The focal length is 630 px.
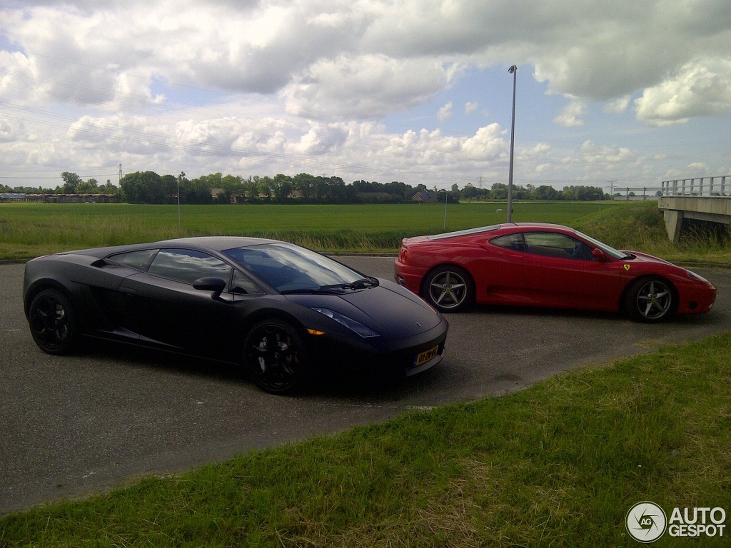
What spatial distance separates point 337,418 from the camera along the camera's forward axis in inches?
185

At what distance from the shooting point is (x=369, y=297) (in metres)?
5.76

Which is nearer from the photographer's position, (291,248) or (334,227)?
(291,248)

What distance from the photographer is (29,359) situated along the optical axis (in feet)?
20.8

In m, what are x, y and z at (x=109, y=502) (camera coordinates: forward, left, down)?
(3.24, 1.32, 1.18)

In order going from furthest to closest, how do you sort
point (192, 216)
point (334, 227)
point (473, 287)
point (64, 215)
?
point (192, 216) > point (334, 227) > point (64, 215) > point (473, 287)

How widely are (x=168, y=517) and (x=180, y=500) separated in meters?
0.18

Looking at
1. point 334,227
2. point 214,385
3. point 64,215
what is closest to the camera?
point 214,385

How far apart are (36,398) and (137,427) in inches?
47.0

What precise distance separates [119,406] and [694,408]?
4.39 metres

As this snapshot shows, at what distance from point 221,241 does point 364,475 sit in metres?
3.55

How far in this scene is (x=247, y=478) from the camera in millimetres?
3467

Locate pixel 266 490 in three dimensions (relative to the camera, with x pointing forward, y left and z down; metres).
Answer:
(3.30, 0.52, 1.14)

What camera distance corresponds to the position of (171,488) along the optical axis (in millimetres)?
3363

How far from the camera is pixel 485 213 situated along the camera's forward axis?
236 feet

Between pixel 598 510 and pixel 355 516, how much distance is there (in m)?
1.22

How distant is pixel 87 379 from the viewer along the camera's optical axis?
5.65m

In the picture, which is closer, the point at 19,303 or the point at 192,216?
the point at 19,303

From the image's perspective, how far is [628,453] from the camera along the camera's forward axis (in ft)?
12.4

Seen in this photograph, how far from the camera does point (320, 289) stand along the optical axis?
5.68 m

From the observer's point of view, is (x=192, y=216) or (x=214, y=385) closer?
(x=214, y=385)

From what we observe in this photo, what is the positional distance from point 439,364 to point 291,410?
6.32 ft

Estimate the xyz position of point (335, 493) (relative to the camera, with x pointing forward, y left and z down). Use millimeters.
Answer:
(3262, 156, 1140)
